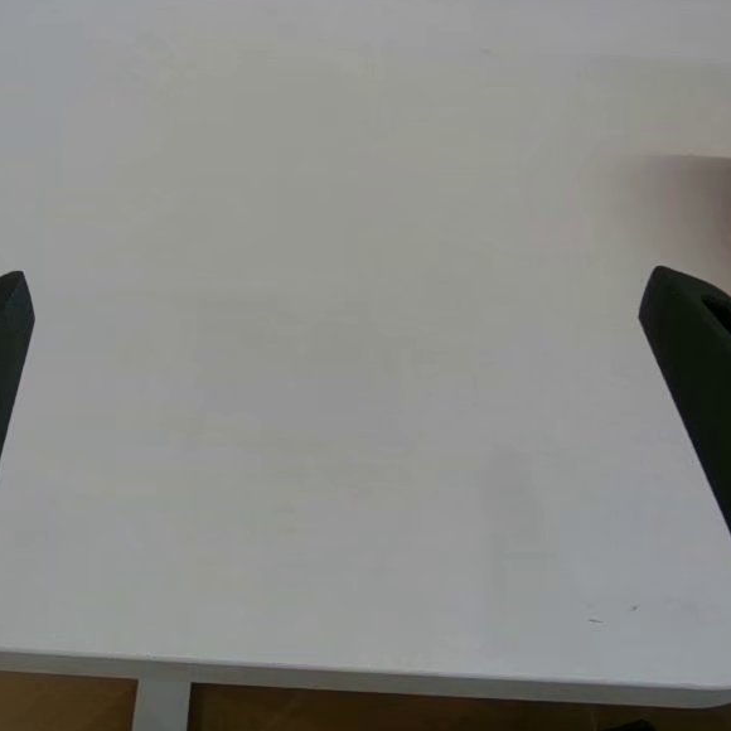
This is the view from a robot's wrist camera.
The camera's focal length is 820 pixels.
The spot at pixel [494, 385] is 0 mm above the table.
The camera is 270 mm above the table.
